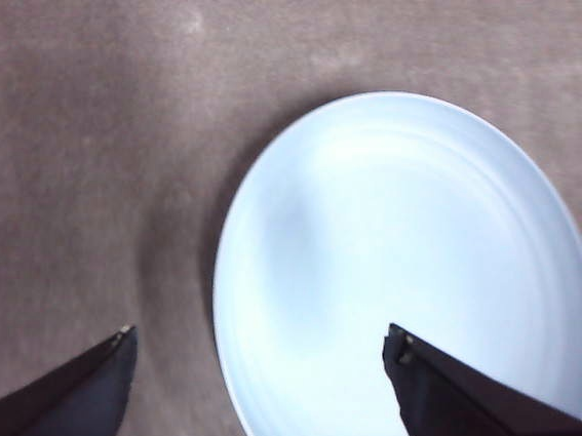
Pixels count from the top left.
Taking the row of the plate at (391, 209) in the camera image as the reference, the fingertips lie below it.
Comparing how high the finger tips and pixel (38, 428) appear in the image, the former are higher.
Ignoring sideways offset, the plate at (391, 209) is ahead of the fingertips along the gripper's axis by 5 inches.
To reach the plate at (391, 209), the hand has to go right.
